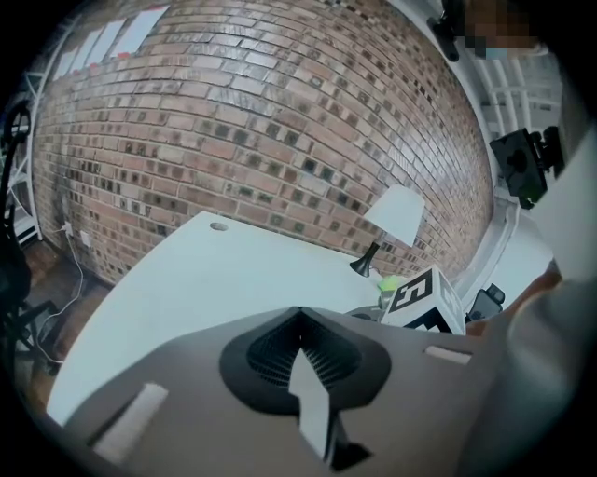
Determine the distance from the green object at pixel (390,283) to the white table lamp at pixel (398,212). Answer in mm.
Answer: 256mm
